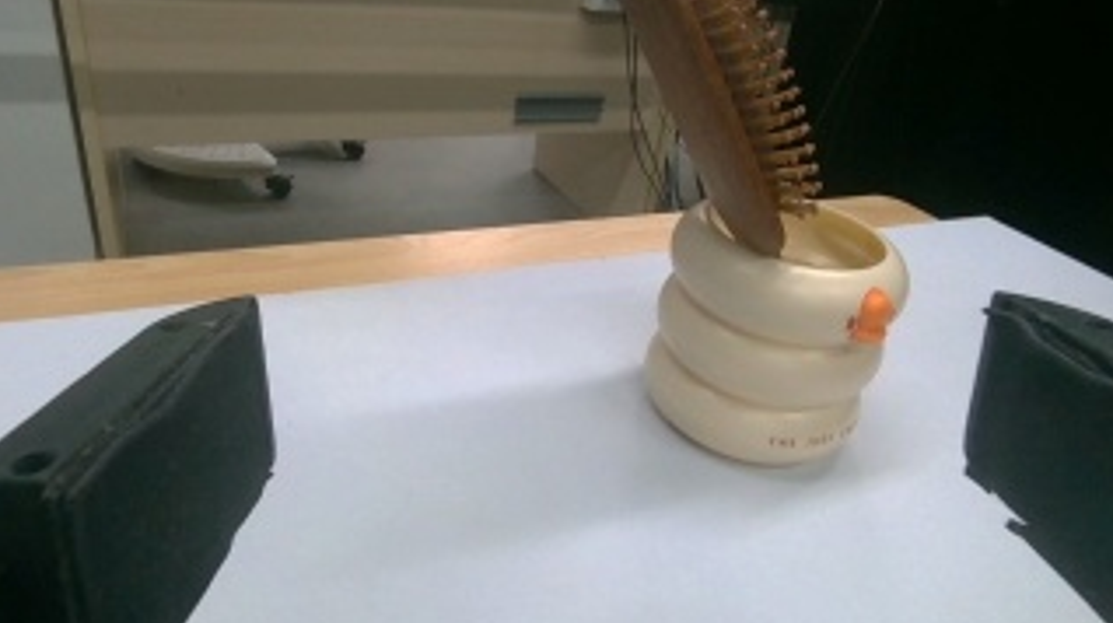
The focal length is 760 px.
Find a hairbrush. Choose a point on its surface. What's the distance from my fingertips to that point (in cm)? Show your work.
Where the fingertips would meet: at (601, 330), depth: about 11.4 cm
Hairbrush: at (701, 26), depth: about 25.4 cm
Forward = object depth - fingertip depth = 25.4 - 11.4 = 14.0 cm
Right of the fingertips: about 4.6 cm
Down from the fingertips: about -9.3 cm
Total distance = sqrt(forward^2 + right^2 + down^2) = sqrt(14.0^2 + 4.6^2 + (-9.3)^2) = 17.4 cm
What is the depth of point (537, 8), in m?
1.50
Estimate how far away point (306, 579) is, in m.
0.26
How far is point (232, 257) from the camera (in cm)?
48.5
